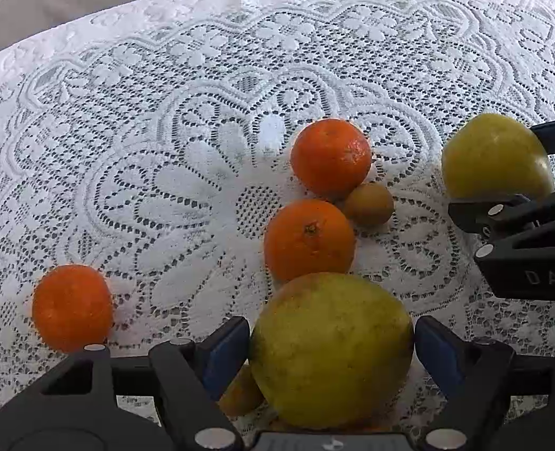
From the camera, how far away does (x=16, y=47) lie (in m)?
0.360

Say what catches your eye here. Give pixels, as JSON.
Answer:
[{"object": "lace worktop", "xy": [119, 116]}]

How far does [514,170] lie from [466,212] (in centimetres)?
3.2

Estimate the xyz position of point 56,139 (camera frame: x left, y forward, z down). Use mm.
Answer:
(178, 274, -68)

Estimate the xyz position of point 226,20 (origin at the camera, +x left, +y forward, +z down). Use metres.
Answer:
(0.051, 0.322, -0.184)

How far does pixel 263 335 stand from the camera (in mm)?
130

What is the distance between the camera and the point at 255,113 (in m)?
0.260

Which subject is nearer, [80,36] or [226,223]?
[226,223]

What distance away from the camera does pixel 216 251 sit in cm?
21.6

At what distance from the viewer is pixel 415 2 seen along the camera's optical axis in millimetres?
322

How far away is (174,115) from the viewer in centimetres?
26.9

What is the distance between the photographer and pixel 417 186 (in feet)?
0.737

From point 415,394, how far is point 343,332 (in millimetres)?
85

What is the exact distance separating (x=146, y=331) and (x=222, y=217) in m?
0.077

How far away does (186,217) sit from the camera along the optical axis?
0.749 ft

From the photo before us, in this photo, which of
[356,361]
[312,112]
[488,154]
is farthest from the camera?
[312,112]

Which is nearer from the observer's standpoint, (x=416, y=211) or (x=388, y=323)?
(x=388, y=323)
